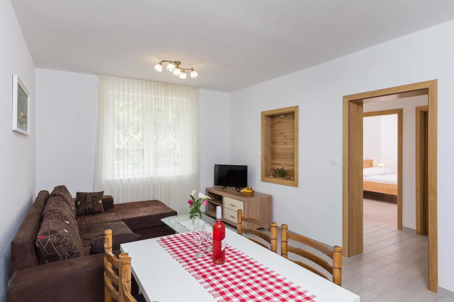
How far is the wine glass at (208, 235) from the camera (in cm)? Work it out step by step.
Endpoints: (207, 222), (207, 252)
True span: about 19.7 cm
Apparent span = 252 - 222 = 30 px
Focal length: about 270 px
Depth = focal length * true span / apparent span = 270 * 19.7 / 30 = 177.3 cm
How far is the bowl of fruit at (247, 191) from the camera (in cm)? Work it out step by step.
Endpoints: (239, 191), (254, 191)
True span: about 25.6 cm
Apparent span = 254 - 239 = 15 px
Depth = focal length * true span / apparent span = 270 * 25.6 / 15 = 460.8 cm
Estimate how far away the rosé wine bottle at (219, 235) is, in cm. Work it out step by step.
Endpoints: (218, 205), (218, 264)
True span: about 33.8 cm
Apparent span = 264 - 205 = 59 px
Depth = focal length * true span / apparent span = 270 * 33.8 / 59 = 154.7 cm
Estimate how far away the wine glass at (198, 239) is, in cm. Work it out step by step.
Endpoints: (198, 225), (198, 257)
True span: about 21.9 cm
Apparent span = 257 - 225 = 32 px
Depth = focal length * true span / apparent span = 270 * 21.9 / 32 = 184.8 cm
